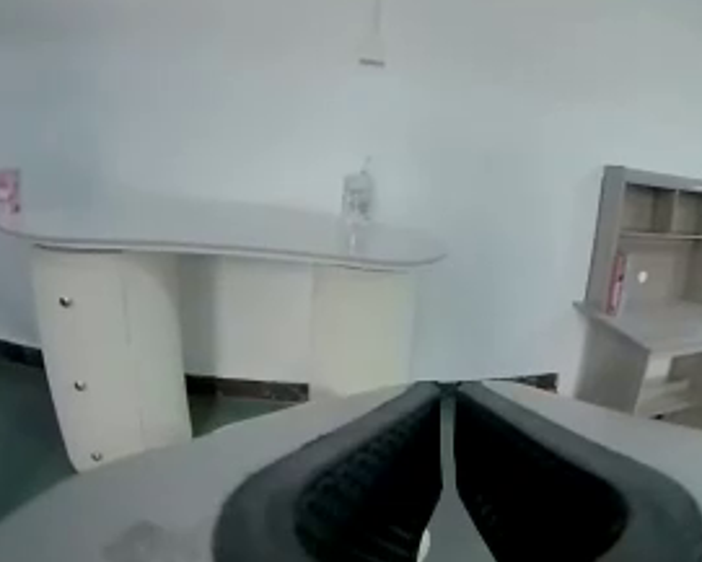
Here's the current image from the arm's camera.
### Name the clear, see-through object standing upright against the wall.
A clear bottle

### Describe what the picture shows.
A black two-fingered gripper is over a pale surface in a white-walled room, with a white desk with drawers holding a clear bottle and a grey desk with shelves to the right.

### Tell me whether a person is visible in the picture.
No, there is no person in view.

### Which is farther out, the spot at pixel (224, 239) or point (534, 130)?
point (534, 130)

